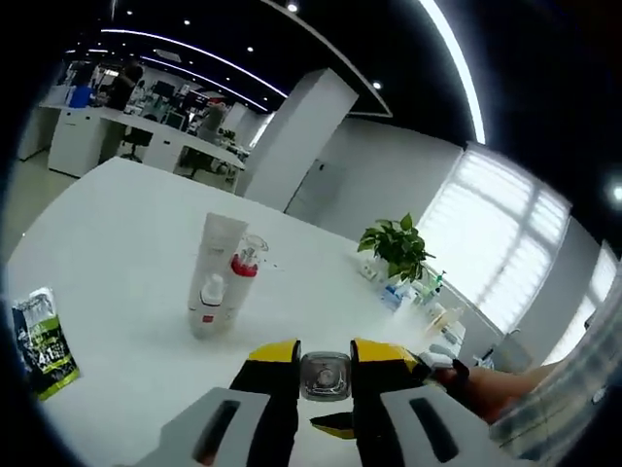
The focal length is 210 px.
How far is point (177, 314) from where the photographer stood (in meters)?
0.26

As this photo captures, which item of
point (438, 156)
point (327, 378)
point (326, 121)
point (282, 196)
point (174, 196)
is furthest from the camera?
point (282, 196)

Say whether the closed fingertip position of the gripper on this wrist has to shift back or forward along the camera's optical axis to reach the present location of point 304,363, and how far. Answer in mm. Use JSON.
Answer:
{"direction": "back", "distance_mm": 30}

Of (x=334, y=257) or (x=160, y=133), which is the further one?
(x=160, y=133)

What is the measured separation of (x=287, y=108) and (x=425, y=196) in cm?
217.8

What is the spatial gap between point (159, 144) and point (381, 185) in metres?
2.81

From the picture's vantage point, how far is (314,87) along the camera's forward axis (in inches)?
81.11

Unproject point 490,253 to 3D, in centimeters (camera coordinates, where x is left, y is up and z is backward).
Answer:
(-184.9, -7.6, -166.7)

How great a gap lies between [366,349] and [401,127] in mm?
3431

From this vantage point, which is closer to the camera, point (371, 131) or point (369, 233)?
point (369, 233)

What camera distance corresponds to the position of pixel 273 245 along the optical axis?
718 mm

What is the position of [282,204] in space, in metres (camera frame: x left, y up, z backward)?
(0.559, 0.613, -2.956)

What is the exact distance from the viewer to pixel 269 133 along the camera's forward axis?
2.47 metres

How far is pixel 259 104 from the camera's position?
15.599 feet

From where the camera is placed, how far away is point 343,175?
3.19 m

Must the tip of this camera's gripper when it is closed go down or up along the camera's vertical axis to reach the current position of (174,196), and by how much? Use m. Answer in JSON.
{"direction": "up", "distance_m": 0.229}

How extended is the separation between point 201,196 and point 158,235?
0.40 metres

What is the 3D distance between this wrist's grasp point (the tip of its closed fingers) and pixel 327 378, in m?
0.04

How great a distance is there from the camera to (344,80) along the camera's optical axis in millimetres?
2250

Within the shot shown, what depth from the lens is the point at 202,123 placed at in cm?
278.5

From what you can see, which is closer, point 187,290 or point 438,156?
point 187,290

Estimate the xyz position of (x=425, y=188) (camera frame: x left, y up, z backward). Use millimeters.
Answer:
(-1338, 740, -2304)

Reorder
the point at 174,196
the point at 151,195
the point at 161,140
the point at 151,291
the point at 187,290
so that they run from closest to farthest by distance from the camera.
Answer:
the point at 151,291 < the point at 187,290 < the point at 151,195 < the point at 174,196 < the point at 161,140

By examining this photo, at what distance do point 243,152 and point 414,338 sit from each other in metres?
4.98

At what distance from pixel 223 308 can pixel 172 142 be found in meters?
2.10

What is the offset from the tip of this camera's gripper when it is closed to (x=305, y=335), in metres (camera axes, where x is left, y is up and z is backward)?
(0.028, -0.138, -0.283)

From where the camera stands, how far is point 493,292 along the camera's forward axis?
5.120 feet
